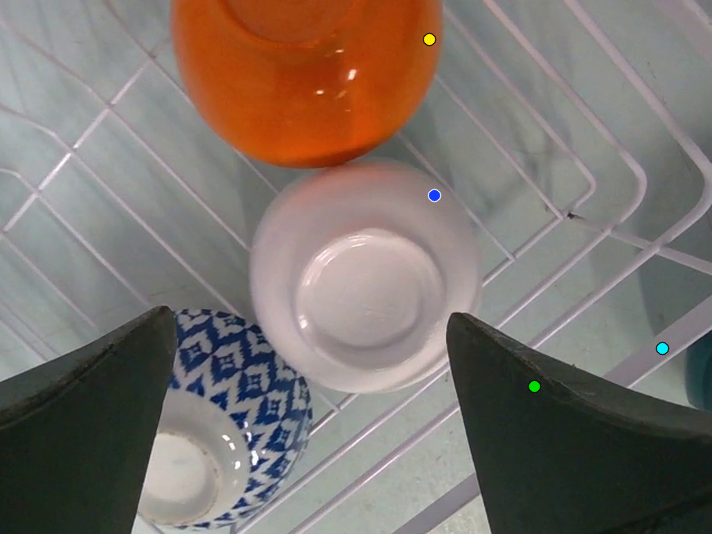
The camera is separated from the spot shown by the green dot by 95 mm.
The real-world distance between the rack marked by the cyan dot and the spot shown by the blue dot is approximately 94 mm.
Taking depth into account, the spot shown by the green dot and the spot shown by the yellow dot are 140 mm apart.
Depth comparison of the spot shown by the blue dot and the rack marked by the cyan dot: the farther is the spot shown by the blue dot.
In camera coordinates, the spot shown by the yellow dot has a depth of 183 mm.
